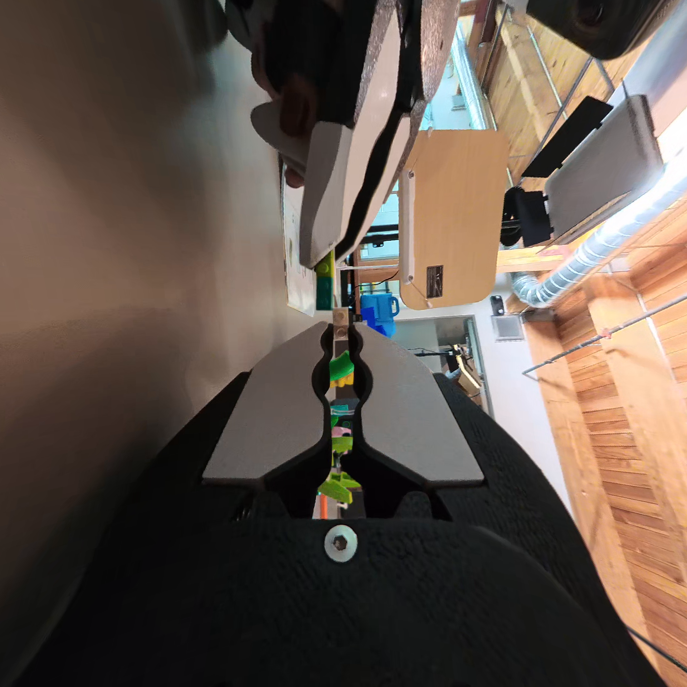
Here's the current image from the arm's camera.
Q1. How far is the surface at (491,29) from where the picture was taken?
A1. The surface at (491,29) sits about 4652 mm away.

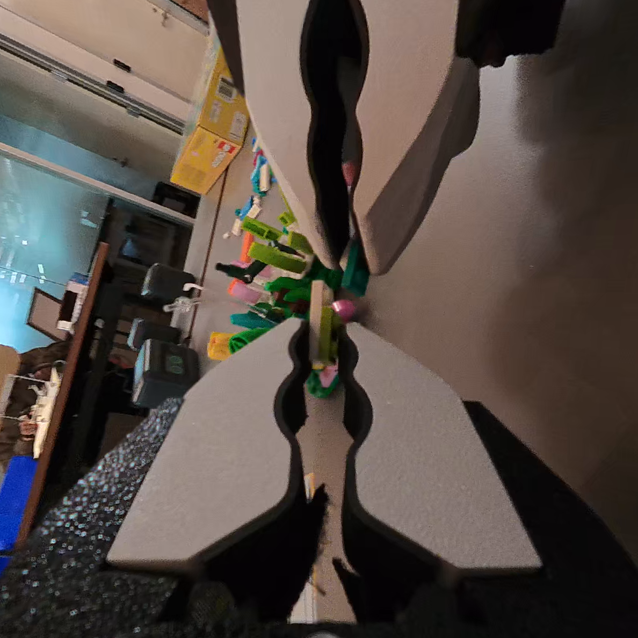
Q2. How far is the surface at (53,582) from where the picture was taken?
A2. The surface at (53,582) sits about 57 mm away.

